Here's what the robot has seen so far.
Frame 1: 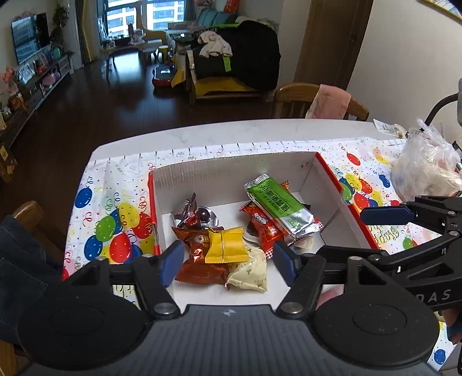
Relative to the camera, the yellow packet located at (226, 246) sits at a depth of 280 millimeters.
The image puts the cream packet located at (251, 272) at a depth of 273 millimeters.
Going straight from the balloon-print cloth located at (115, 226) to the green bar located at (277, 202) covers 276 millimeters.
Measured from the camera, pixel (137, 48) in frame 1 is 2426 millimeters away.
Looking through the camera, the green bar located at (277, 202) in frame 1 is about 313 millimeters away.
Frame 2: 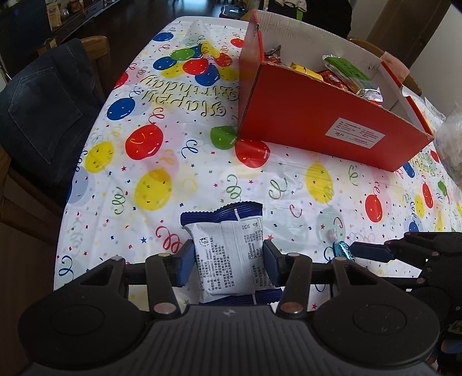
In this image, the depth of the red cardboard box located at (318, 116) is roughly 210 millimeters.
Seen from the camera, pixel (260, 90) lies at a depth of 192 millimeters.
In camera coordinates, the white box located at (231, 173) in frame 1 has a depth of 343 millimeters.
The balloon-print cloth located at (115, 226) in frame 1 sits 342 millimeters from the camera.
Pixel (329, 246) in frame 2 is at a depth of 219 millimeters.
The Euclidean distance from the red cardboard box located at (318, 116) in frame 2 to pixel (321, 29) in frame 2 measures 224 millimeters.
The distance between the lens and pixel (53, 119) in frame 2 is 299 millimeters.
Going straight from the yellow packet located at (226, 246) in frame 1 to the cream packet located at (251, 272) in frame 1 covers 48 millimeters.
